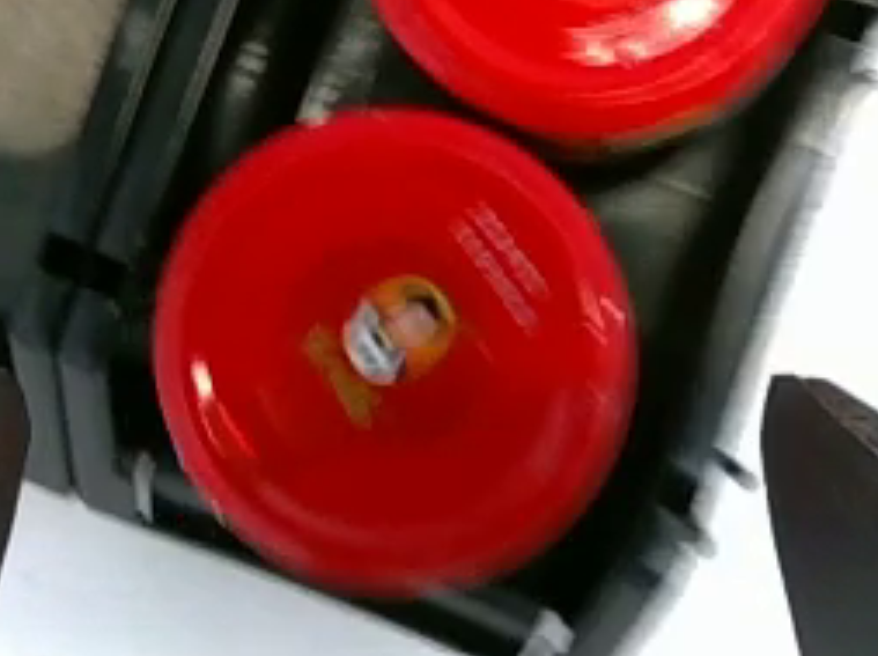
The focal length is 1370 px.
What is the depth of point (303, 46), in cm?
26.3
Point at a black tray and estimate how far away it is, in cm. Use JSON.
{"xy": [279, 43], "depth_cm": 26.1}
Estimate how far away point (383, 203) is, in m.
0.196
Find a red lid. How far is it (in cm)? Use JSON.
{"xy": [397, 348], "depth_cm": 19.6}
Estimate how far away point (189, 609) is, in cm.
33.0
